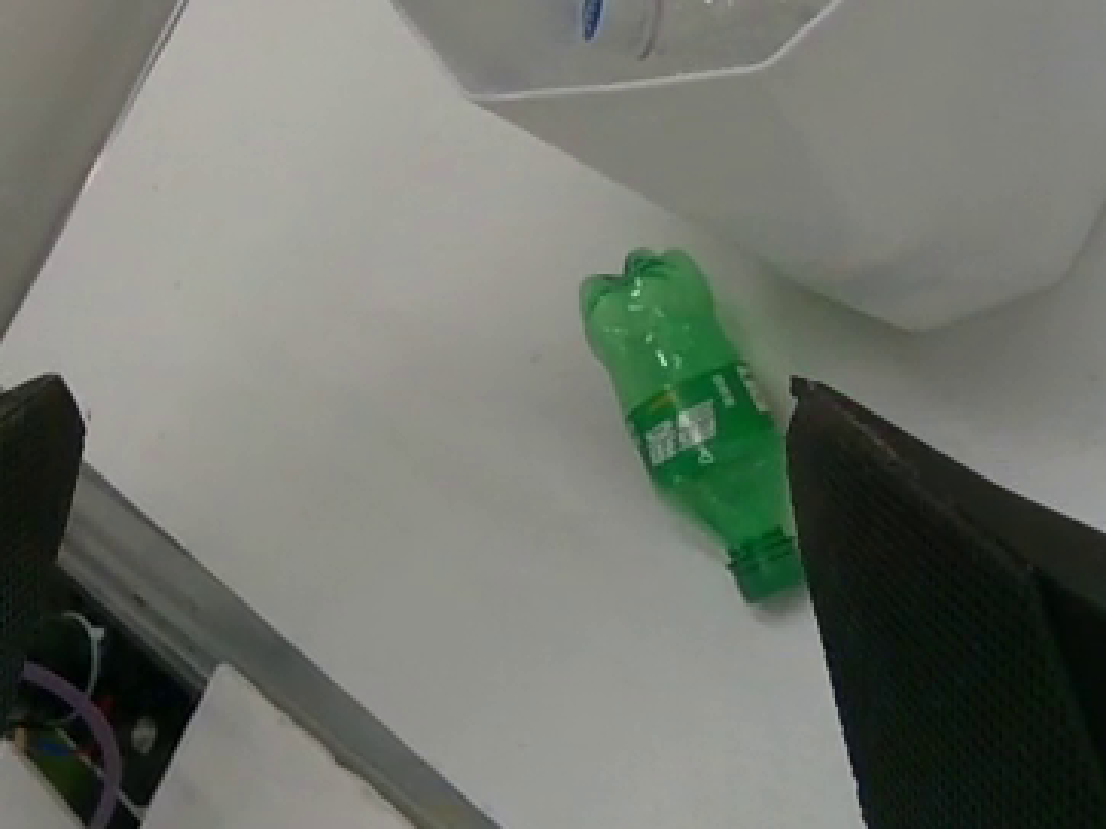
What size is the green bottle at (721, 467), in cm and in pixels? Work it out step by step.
True size ≈ 15.8 cm
Edges: (627, 261), (778, 591)
Size in pixels = √((778 - 627)² + (591 - 261)²) = 363 px
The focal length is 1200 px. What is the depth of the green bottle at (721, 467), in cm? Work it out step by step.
Distance from the camera = focal length × true size / size in pixels = 1200 × 15.8 / 363 = 52.2 cm
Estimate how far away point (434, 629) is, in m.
0.611
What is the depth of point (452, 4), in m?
0.417
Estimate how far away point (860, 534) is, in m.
0.119
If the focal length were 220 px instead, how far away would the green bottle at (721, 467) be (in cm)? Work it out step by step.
Distance from the camera = focal length × true size / size in pixels = 220 × 15.8 / 363 = 9.6 cm
